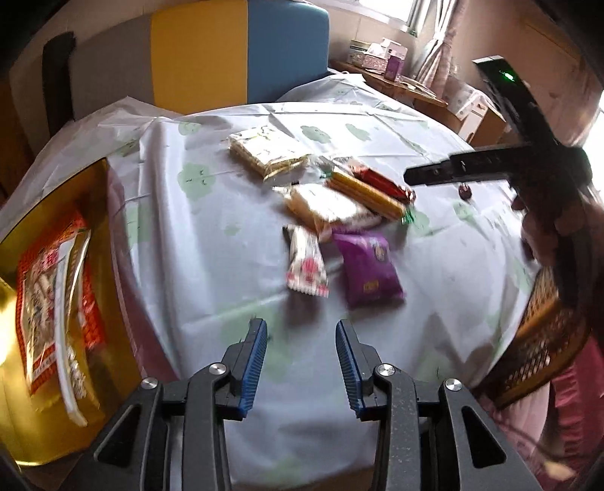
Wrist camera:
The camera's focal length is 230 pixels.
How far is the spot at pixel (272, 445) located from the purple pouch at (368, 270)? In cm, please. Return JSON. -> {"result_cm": 14.6}
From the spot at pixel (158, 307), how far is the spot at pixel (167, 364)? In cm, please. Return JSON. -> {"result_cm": 4.9}
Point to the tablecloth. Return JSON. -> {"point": [211, 242]}
